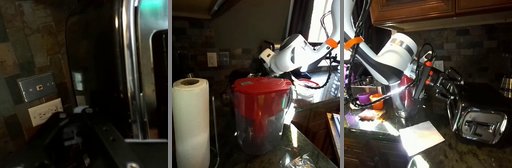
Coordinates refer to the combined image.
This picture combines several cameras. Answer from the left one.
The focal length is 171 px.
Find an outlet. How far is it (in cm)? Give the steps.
Position in the image: (45, 112)
Edges: (30, 118), (62, 107)
Apparent size = √((62 - 30)² + (118 - 107)²) = 34 px
Real size ≈ 12.0 cm
Distance from the camera = focal length × real size / apparent size = 171 × 12.0 / 34 = 60.4 cm
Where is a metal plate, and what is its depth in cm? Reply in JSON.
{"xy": [37, 87], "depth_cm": 59.0}
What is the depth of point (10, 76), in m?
0.543
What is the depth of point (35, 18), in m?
0.531
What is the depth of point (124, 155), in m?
0.075
